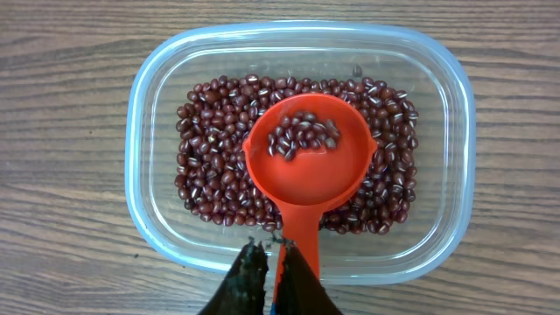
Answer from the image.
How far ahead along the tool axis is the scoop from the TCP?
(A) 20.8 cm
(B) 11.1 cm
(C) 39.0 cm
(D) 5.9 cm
D
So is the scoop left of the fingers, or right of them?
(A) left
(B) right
B
